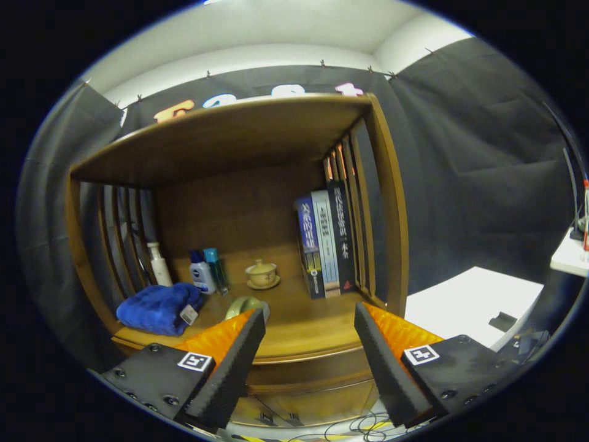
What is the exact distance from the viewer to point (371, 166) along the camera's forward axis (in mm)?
998

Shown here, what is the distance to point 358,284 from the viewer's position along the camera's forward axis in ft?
1.339

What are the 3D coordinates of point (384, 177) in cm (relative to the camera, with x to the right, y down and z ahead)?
(11.7, -6.7, 23.7)

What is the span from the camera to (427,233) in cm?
101.2

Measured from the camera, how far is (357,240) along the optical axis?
0.386m

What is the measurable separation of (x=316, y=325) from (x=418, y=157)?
122.5cm

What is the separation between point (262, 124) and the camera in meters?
0.291

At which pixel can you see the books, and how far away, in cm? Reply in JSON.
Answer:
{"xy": [325, 242], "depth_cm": 40.6}

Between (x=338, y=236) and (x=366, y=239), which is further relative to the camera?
(x=338, y=236)

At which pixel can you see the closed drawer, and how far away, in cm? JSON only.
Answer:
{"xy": [307, 371], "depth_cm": 22.2}

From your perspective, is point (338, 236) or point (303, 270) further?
point (303, 270)

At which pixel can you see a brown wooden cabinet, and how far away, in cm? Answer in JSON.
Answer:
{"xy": [386, 202], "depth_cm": 24.1}

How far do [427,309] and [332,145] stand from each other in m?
0.579

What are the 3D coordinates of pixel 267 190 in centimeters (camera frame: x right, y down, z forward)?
(-8.2, -10.4, 58.9)

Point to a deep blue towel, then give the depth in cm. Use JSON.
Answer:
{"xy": [156, 307], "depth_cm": 29.7}

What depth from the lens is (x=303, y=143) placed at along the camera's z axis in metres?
0.414

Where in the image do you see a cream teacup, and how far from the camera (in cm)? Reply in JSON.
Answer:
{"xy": [262, 272], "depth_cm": 49.7}

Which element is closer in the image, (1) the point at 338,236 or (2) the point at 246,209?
(1) the point at 338,236

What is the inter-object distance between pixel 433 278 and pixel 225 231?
1.237 m

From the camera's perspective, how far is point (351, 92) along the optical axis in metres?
1.037

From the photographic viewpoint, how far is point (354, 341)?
24.1 cm

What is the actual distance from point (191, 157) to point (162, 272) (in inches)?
14.48
